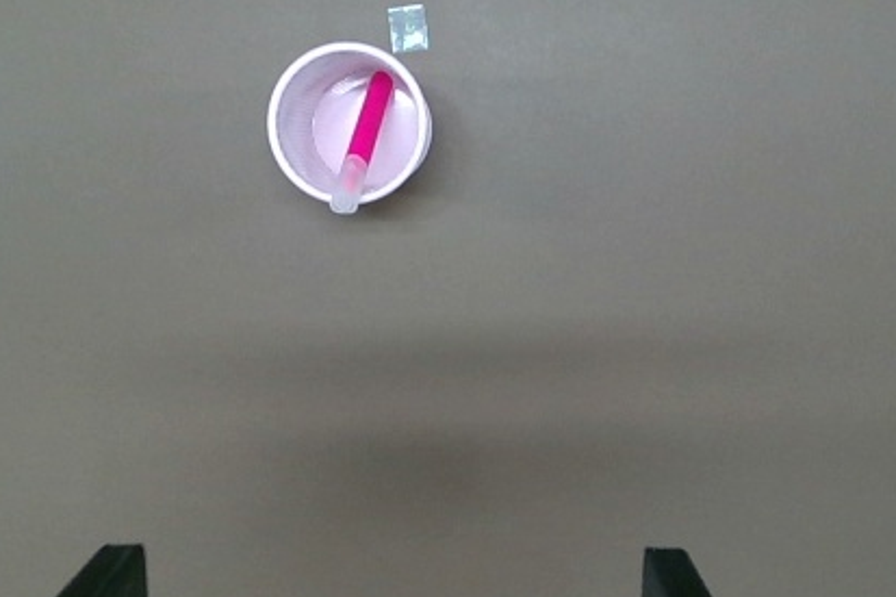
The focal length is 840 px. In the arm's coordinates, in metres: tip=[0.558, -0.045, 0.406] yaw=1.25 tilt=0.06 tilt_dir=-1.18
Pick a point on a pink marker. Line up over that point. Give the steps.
Pink marker: at (346, 194)
Going straight down, the gripper lands at: (464, 262)
Gap right in the image ≈ -0.060 m
Gap up in the image ≈ 0.054 m
Image right, in the arm's axes = (cos(yaw), sin(yaw)) = (cos(1.25), sin(1.25)) = (0.315, 0.949)
Image up, in the arm's axes = (-sin(yaw), cos(yaw)) = (-0.949, 0.315)
Move = gap right * image right + gap up * image up = -0.060 * (0.315, 0.949) + 0.054 * (-0.949, 0.315) = (-0.070, -0.040) m
Target = tip + move = (0.558, -0.045) + (-0.070, -0.040) = (0.488, -0.085) m
Length of the move = sqrt((-0.070)^2 + (-0.040)^2) = 0.081 m
Lined up to begin with (within 0.02 m)? 0.081 >= 0.02, so no
